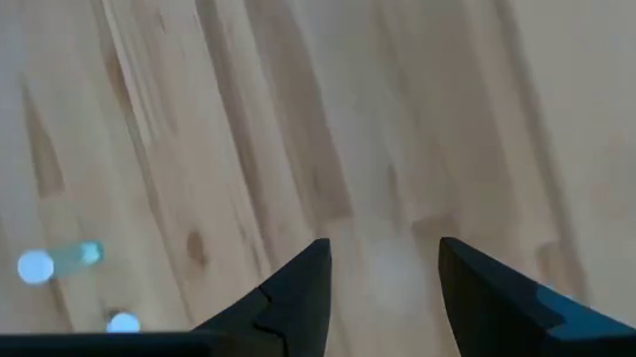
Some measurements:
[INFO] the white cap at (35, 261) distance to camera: 30 cm
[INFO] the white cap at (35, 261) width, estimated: 3 cm
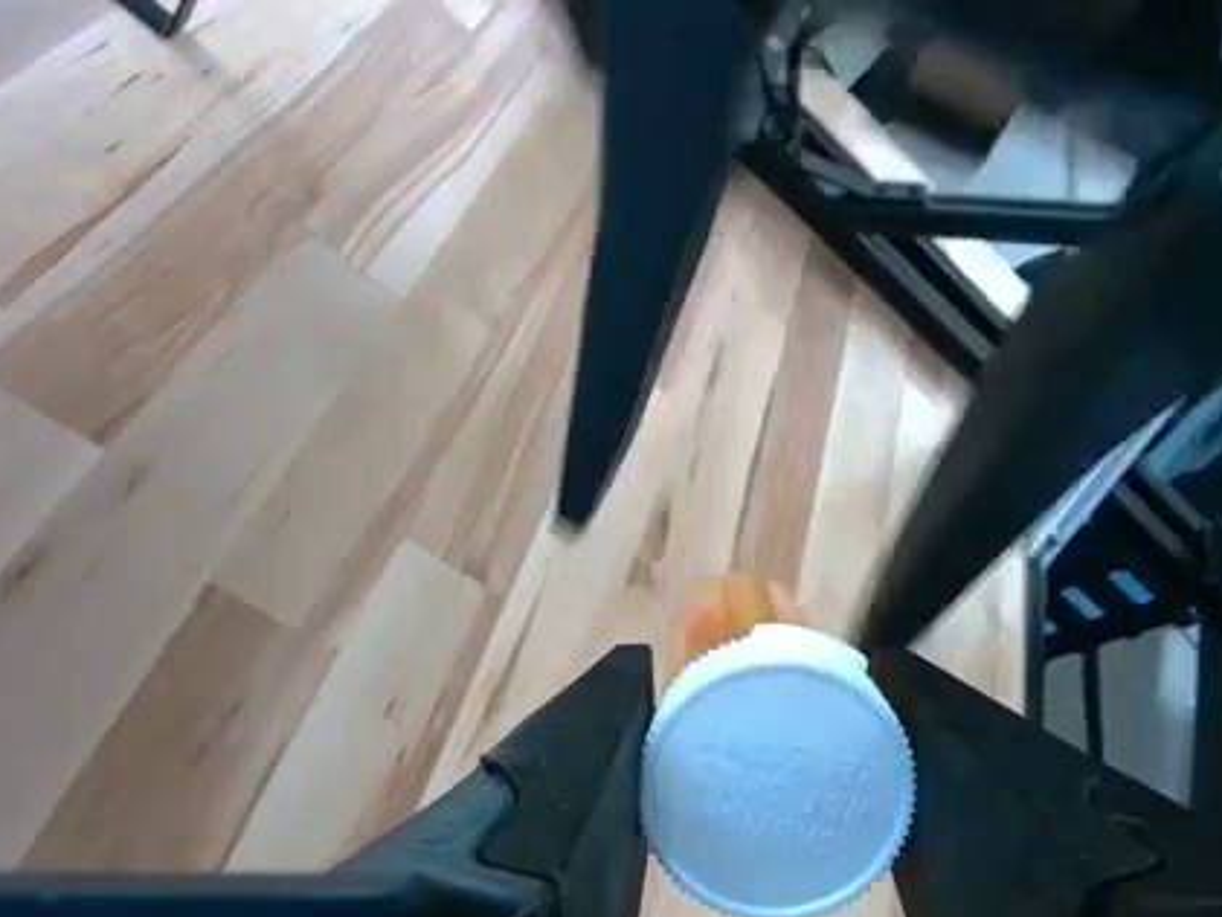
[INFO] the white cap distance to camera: 9 cm
